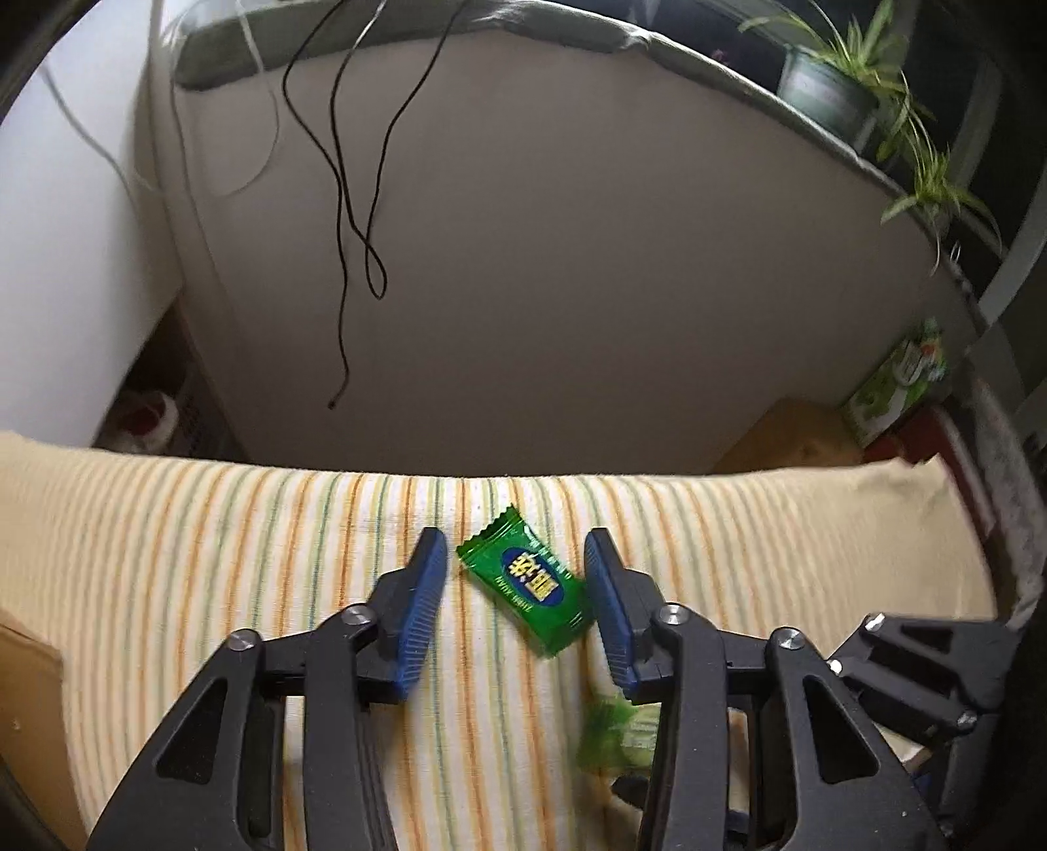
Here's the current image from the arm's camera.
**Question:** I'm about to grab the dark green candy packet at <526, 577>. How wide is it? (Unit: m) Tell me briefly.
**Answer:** That'd be about 0.021m.

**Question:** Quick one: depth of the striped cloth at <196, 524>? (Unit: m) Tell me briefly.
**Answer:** Estimated at 0.106m.

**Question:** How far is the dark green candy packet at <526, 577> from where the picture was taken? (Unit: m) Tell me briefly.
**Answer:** Its depth is about 0.116m.

